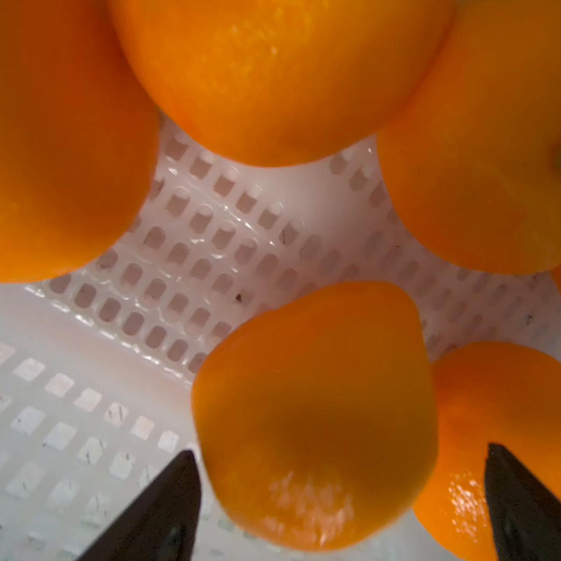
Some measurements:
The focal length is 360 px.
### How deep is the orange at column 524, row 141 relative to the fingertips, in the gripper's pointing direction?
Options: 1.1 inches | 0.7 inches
0.7 inches

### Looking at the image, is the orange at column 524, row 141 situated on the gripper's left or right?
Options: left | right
right

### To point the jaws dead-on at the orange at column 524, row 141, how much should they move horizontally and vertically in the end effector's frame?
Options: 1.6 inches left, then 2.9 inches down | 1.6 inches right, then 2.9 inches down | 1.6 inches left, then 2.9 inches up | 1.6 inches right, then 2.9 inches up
1.6 inches right, then 2.9 inches up

